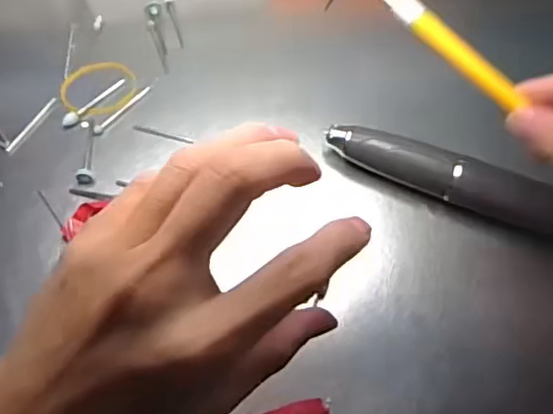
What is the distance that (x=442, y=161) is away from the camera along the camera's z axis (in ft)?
1.097

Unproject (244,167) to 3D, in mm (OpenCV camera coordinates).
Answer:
(-9, -11, 182)

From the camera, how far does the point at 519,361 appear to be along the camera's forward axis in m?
0.312

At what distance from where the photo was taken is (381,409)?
0.303 metres

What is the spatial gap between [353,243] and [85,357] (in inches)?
3.61

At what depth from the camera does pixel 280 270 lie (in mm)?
186

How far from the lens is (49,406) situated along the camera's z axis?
0.186 m

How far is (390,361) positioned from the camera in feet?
1.028

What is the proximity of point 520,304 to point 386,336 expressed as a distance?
0.074 metres

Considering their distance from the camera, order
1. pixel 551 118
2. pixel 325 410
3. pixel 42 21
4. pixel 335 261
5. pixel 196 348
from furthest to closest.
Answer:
pixel 42 21, pixel 325 410, pixel 551 118, pixel 335 261, pixel 196 348

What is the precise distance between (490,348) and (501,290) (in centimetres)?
3.2

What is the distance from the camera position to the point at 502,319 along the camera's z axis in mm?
321

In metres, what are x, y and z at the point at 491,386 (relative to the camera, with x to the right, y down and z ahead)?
(0.109, 0.091, 0.307)

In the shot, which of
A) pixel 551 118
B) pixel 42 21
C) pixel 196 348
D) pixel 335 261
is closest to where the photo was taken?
pixel 196 348

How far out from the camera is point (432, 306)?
32.4cm

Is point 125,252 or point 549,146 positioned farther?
point 549,146

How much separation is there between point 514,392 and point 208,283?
196mm

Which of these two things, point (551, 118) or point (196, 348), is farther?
point (551, 118)

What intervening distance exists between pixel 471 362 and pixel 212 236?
7.45 inches

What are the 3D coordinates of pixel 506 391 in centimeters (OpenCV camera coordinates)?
(11.7, 9.4, 30.5)

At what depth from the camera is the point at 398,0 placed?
0.998 ft

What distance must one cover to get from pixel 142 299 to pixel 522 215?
0.234 meters

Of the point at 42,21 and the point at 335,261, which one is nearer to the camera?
the point at 335,261
